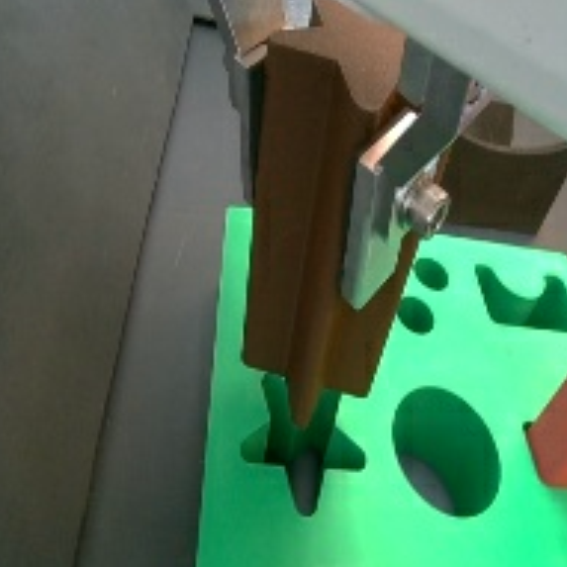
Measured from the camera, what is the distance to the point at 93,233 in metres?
0.28

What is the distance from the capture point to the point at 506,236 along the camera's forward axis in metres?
0.40

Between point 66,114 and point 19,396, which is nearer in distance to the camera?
point 19,396

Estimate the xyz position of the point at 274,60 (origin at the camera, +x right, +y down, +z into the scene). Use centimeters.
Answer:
(-0.2, -4.3, 12.4)

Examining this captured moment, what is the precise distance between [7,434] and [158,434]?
0.08 meters

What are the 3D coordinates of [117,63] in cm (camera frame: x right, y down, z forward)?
(-12.7, -12.6, 36.2)

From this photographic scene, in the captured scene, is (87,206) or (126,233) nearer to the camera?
(87,206)

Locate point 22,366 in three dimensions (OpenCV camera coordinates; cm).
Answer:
(-12.2, 2.9, 21.4)

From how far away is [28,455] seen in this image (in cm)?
20.3

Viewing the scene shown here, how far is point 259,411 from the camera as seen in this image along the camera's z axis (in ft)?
0.70

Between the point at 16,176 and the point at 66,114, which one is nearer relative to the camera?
the point at 16,176

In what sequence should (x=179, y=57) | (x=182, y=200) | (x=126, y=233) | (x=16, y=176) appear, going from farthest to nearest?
(x=179, y=57) > (x=182, y=200) > (x=126, y=233) > (x=16, y=176)

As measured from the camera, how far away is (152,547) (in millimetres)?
220

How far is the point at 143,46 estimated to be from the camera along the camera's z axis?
1.330ft

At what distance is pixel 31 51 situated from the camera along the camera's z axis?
28.6 centimetres

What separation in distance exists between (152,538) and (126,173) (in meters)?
0.19

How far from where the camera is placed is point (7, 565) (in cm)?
18.0

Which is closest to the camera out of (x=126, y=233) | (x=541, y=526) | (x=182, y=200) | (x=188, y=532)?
(x=541, y=526)

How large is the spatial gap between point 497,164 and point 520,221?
0.186 ft

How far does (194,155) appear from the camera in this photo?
397mm

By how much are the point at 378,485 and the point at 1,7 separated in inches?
11.41

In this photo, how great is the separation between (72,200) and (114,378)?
83 mm

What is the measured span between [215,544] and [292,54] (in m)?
0.14
